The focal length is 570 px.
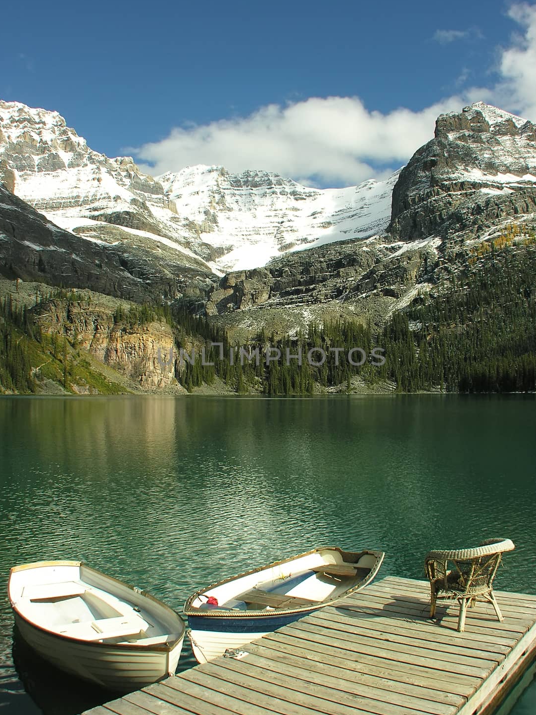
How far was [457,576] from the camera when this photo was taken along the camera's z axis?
14.3m

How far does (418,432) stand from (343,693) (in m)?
68.8

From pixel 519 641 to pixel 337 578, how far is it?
6.89 metres

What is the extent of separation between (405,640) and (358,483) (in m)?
28.6

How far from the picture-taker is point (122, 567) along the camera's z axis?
935 inches

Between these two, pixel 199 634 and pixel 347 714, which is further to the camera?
pixel 199 634

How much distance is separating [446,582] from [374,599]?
2.78 metres

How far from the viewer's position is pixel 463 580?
45.9ft

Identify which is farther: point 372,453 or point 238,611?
point 372,453

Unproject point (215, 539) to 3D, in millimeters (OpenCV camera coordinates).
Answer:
(-2568, 8868, 27906)

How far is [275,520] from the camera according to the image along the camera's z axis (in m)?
31.7

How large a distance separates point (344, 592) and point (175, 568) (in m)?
9.30

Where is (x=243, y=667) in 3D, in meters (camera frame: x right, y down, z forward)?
(-0.51, 6.47, 12.01)

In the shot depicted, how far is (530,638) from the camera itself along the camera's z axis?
47.0 feet

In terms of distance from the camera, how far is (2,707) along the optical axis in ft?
44.6

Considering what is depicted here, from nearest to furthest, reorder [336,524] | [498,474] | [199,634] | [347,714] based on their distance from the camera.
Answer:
[347,714] < [199,634] < [336,524] < [498,474]

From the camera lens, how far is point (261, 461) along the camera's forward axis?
52.3m

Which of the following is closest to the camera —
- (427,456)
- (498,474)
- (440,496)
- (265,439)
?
(440,496)

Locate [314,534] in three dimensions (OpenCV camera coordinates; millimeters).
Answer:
(2294, 8865, 28657)

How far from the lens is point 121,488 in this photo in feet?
131

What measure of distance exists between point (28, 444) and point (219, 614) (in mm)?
51720

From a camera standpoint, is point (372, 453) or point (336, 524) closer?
point (336, 524)

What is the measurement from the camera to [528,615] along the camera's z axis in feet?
49.1
